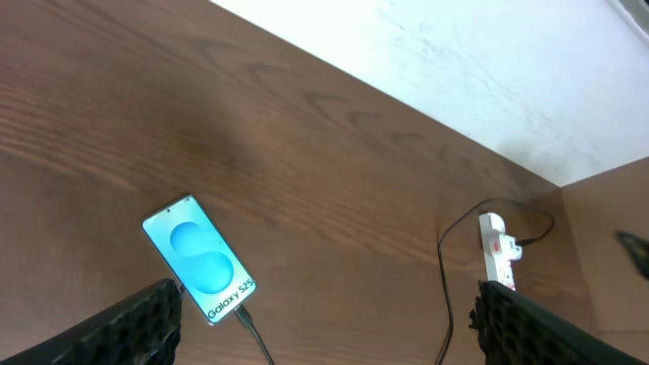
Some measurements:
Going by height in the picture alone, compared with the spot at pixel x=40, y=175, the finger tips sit lower.
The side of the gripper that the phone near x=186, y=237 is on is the left.
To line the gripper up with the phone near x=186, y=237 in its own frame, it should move 16.7 centimetres to the left and 15.7 centimetres down.
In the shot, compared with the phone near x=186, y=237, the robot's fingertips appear lower.
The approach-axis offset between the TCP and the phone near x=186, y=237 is 24.9 centimetres.
